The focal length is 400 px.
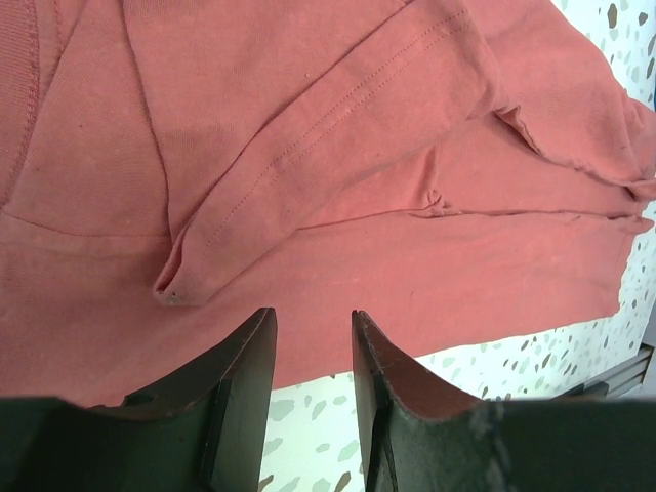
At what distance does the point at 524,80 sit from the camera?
28.2 cm

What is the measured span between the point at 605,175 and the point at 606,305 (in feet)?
0.630

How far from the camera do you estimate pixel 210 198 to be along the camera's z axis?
0.170m

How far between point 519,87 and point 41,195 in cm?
28.7

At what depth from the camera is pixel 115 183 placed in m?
0.155

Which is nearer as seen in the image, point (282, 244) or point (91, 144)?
point (91, 144)

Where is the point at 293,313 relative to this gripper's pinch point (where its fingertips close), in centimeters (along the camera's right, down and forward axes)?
(-1.5, 1.1, 7.6)

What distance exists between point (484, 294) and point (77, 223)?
28.9cm

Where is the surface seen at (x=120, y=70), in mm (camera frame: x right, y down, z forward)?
(-80, -67, 147)

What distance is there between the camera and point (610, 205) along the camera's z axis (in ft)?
1.443

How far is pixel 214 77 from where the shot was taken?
0.546 ft

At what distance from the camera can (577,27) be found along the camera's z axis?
1.027 feet

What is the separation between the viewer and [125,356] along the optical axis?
0.175m

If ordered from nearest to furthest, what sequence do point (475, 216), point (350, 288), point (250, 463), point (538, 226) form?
point (250, 463)
point (350, 288)
point (475, 216)
point (538, 226)

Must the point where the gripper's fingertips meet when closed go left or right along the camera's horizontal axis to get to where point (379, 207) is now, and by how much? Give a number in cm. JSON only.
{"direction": "right", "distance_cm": 3.5}

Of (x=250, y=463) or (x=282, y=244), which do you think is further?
(x=282, y=244)

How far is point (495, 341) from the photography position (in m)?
0.369

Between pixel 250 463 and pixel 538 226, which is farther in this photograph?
pixel 538 226

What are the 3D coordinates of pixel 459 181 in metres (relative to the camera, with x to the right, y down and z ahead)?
(0.087, -0.047, 0.278)

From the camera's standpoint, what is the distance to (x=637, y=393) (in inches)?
27.89

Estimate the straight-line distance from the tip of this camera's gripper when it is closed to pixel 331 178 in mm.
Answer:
70

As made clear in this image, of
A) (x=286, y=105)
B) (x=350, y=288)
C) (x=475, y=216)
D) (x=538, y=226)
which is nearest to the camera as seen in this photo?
(x=286, y=105)

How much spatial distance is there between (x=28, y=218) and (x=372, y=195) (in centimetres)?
16.2

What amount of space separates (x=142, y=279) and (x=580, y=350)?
0.532m

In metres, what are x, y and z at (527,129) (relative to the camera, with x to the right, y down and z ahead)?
(0.135, -0.084, 0.277)

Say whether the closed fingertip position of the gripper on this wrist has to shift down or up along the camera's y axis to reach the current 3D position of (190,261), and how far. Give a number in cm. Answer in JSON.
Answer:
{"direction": "up", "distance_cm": 1.9}

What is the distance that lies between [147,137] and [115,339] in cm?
8.6
